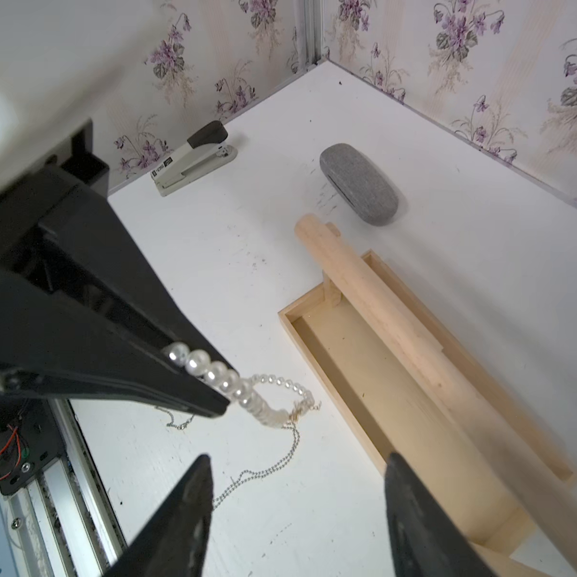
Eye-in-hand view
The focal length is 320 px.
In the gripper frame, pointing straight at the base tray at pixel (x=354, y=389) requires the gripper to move down.
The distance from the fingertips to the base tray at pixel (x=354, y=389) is 30.8 cm.
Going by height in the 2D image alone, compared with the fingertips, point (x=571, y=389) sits higher.
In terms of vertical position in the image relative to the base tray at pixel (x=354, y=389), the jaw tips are further down.
